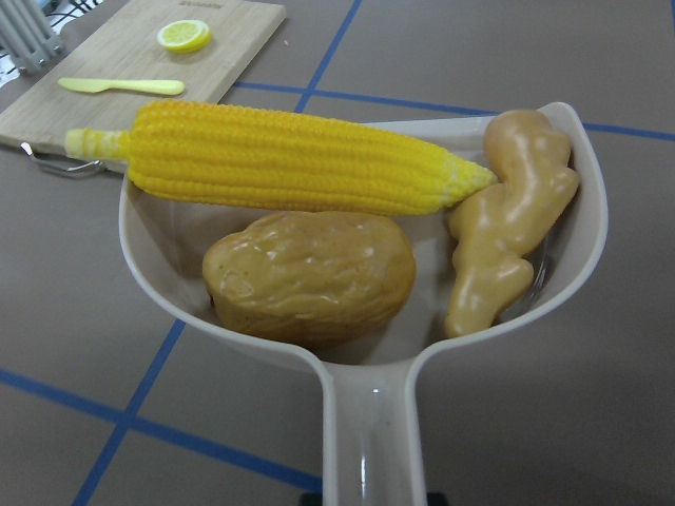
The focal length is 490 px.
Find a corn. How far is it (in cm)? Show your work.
Location: (285, 158)
Endpoints: (64, 140), (495, 180)
Apparent size = √((495 - 64)² + (180 - 140)²) = 433 px
True size ≈ 20.0 cm
Depth = focal length · true size / apparent size = 490 · 20.0 / 433 = 22.6 cm
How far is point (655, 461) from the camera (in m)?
0.303
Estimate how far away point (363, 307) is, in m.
0.206
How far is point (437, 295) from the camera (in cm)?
23.0
